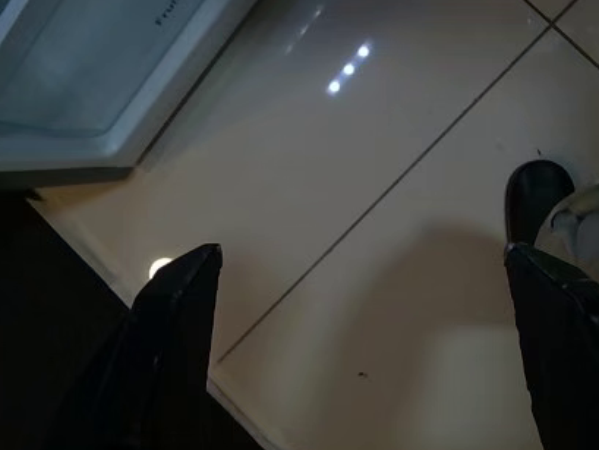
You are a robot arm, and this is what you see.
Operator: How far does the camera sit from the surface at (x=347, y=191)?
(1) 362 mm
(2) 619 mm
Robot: 2
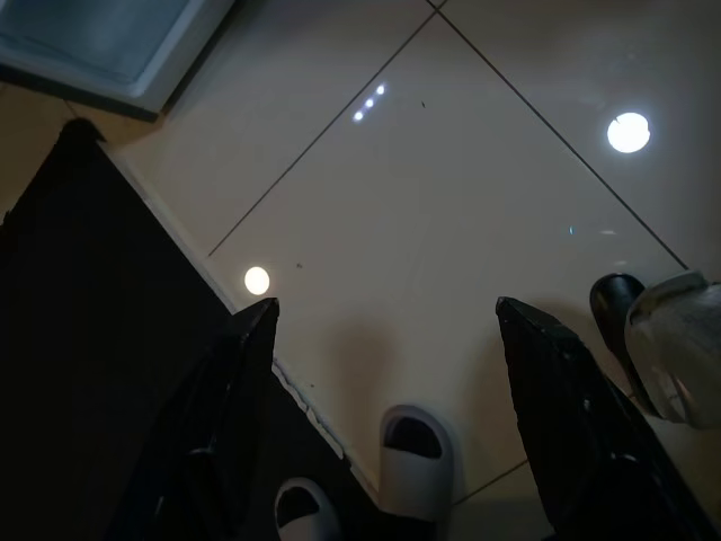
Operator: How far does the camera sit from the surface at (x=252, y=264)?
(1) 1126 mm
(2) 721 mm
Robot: 2
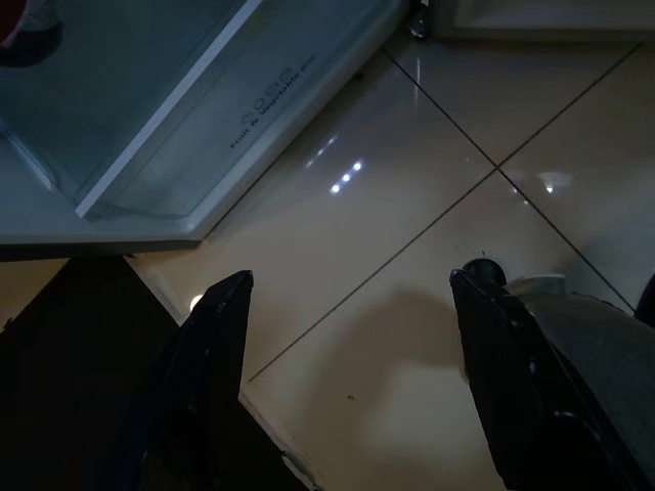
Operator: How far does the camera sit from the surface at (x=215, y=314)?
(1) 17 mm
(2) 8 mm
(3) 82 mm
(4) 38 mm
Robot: 3
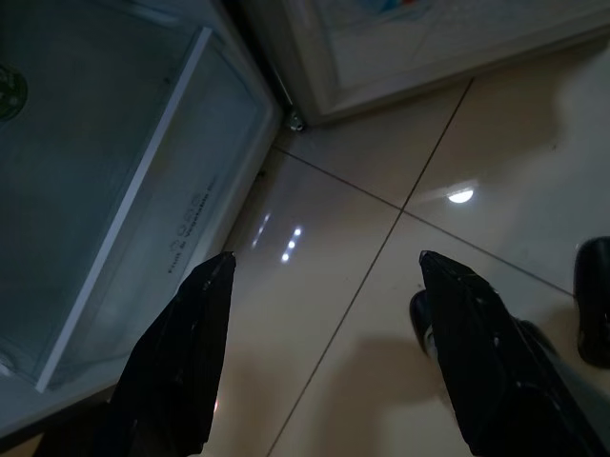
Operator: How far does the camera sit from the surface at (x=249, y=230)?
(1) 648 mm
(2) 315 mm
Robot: 1
